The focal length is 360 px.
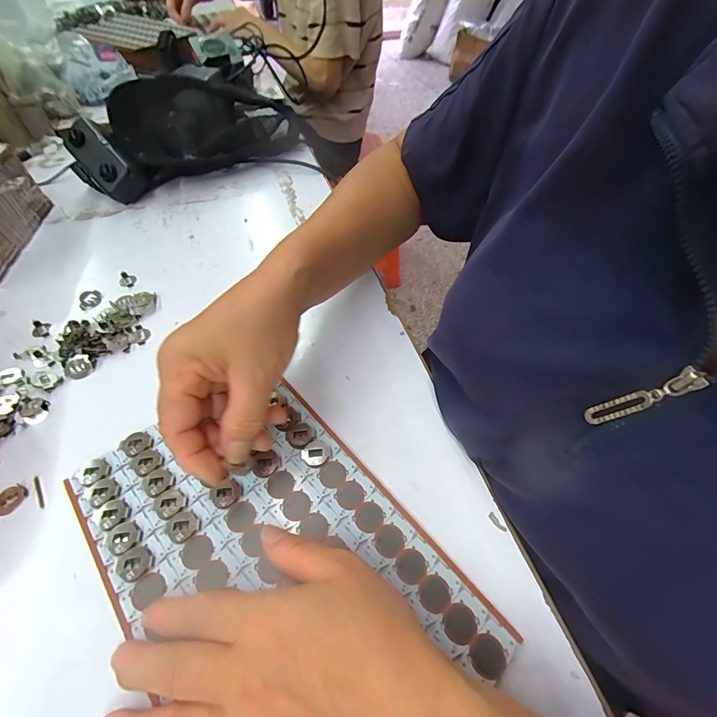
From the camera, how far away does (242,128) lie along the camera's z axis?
51.6 cm

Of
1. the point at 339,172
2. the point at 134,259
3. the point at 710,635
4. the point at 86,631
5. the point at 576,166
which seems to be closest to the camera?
the point at 710,635

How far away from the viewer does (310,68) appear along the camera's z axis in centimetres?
83.3

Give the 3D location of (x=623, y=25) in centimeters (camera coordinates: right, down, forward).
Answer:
(12.1, -15.2, 16.5)

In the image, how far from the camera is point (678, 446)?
5.61 inches

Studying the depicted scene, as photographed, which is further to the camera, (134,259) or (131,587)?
(134,259)

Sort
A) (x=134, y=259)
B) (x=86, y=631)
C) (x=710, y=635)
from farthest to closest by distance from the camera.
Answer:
1. (x=134, y=259)
2. (x=86, y=631)
3. (x=710, y=635)

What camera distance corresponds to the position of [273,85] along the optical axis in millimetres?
728

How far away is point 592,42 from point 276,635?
1.036 ft

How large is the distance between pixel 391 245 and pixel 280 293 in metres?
0.163

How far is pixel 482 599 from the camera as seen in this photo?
204 millimetres

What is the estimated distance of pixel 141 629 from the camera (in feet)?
0.647

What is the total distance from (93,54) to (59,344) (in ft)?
1.996

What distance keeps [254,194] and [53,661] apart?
0.459m

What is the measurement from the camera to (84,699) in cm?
18.6

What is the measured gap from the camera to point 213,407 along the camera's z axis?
0.760 feet

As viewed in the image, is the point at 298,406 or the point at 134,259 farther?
the point at 134,259

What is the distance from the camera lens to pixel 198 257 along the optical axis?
15.28 inches

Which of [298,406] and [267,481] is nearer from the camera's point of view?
[267,481]

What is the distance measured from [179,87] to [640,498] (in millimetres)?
662

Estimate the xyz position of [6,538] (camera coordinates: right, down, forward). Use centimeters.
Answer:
(-22.2, 11.4, 22.9)

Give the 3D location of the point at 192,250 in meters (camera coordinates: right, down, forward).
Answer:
(-0.182, -0.119, 0.397)

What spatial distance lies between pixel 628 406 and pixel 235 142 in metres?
0.573
